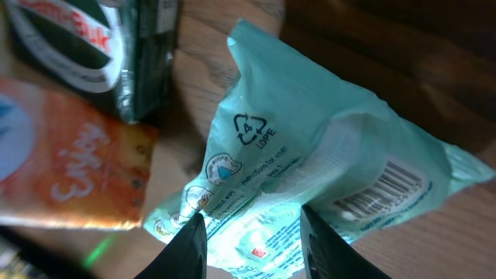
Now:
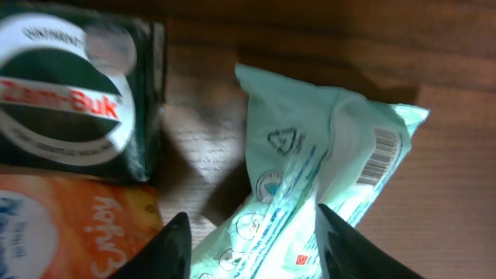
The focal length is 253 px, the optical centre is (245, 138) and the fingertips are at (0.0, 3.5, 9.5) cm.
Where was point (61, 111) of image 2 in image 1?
[64, 29]
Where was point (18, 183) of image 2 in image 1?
[14, 89]
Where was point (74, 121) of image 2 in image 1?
[75, 43]
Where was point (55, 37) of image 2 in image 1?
out of view
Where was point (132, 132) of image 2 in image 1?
[121, 71]
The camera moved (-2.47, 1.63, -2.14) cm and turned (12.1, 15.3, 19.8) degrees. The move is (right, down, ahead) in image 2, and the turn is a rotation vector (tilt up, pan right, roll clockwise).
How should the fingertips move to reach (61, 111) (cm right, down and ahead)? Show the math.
In image 1: (64, 29)
Lens distortion: small
Corrected for the turn = (64, 29) rotated by (-12.1, -15.3, -19.8) degrees = (-78, 160)
Disparity in x = -78 - 61 = -139 px
Pixels from centre = -78 - 245 = -323 px
Depth = (focal length * move right - pixels from centre * move ahead) / disparity = (253 * (-2.47) - (-323) * (-2.14)) / (-139) = (-624.91 - 691.22) / (-139) = -1316.13 / (-139) = 9.5 cm
Right of the camera = (x - centre x) * depth / focal length = (61 - 245) * 9.5 / 253 = -6.9 cm
Down from the camera = (y - centre y) * depth / focal length = (111 - 138) * 9.5 / 253 = -1.0 cm
Offset = (right, down, depth) - fingertips = (-6.9, -1.0, 9.5) - (0.0, 3.5, 9.5) = (-6.9, -4.5, 0.0) cm
If I closed now, would that point be between the fingertips? no
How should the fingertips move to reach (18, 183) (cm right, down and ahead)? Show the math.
In image 1: (14, 89)
Lens distortion: small
Corrected for the turn = (14, 89) rotated by (-12.1, -15.3, -19.8) degrees = (-155, 263)
Disparity in x = -155 - 18 = -173 px
Pixels from centre = -155 - 245 = -400 px
Depth = (focal length * move right - pixels from centre * move ahead) / disparity = (253 * (-2.47) - (-400) * (-2.14)) / (-173) = (-624.91 - 856) / (-173) = -1480.91 / (-173) = 8.6 cm
Right of the camera = (x - centre x) * depth / focal length = (18 - 245) * 8.6 / 253 = -7.7 cm
Down from the camera = (y - centre y) * depth / focal length = (183 - 138) * 8.6 / 253 = 1.5 cm
Offset = (right, down, depth) - fingertips = (-7.7, 1.5, 8.6) - (0.0, 3.5, 9.5) = (-7.7, -2.0, -0.9) cm
If I closed now, would that point be between the fingertips? no
